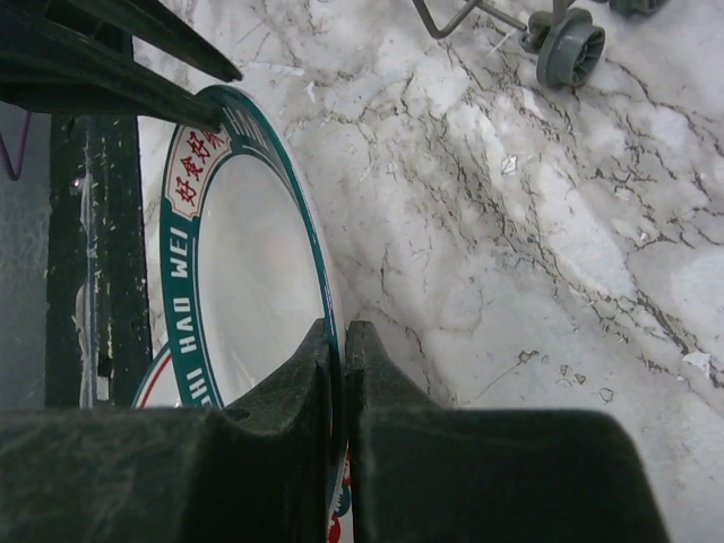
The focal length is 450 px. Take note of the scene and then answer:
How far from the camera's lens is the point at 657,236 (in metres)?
0.196

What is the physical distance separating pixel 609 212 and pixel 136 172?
1.215ft

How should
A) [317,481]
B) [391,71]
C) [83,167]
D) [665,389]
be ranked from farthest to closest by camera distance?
[83,167], [391,71], [665,389], [317,481]

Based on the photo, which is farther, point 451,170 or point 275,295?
point 451,170

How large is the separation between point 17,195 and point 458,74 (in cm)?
48.4

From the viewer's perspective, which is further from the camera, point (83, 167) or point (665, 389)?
point (83, 167)

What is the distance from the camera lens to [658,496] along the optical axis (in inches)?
6.85

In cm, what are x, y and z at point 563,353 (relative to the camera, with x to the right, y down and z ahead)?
(9.1, 3.6, 20.2)

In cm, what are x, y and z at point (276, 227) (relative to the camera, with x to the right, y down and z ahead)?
(-4.0, -2.1, 20.2)

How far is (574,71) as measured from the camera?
0.218 metres

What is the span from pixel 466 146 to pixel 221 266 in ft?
0.505

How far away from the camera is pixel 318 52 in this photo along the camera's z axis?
320 mm

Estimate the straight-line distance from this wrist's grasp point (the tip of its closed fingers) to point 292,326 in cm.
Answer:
6.1

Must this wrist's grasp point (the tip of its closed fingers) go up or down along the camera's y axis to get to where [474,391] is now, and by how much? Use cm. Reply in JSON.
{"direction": "down", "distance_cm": 3.9}

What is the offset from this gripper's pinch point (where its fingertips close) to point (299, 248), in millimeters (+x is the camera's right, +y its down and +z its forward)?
(-21, -29, 40)

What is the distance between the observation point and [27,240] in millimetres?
445

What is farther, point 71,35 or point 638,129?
point 638,129

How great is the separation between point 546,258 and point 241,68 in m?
0.283

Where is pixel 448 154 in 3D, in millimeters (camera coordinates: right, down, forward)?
(48, -68, 253)

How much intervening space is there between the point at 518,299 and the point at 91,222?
37.7cm

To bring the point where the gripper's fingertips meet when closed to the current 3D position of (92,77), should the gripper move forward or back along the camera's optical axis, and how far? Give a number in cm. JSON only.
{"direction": "back", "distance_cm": 2.4}

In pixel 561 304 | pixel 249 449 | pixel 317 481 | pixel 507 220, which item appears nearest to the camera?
pixel 249 449

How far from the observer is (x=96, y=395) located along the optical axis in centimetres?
34.2

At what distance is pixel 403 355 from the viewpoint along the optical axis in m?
0.236

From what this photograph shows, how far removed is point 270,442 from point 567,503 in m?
0.026

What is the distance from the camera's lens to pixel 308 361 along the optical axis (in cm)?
10.5

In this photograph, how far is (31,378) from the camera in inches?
15.13
